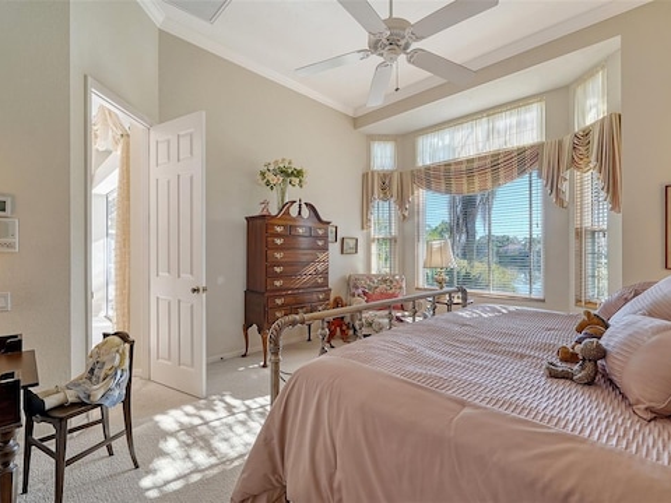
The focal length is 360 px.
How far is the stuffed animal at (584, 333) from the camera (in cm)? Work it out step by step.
Edge pixels: (598, 314), (565, 363)
True span ≈ 23.9 cm
Apparent span = √((598 - 565)² + (363 - 314)²) = 59 px
Distance = focal length × true span / apparent span = 360 × 23.9 / 59 = 145.8 cm
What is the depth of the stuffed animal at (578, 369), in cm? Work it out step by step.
Edge pixels: (545, 366), (598, 366)
True span ≈ 18.6 cm
Apparent span = 598 - 545 = 53 px
Distance = focal length × true span / apparent span = 360 × 18.6 / 53 = 126.3 cm
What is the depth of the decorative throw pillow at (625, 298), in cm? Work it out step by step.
Edge pixels: (604, 319), (654, 280)
True span ≈ 33.4 cm
Apparent span = √((654 - 604)² + (319 - 280)²) = 63 px
Distance = focal length × true span / apparent span = 360 × 33.4 / 63 = 190.9 cm
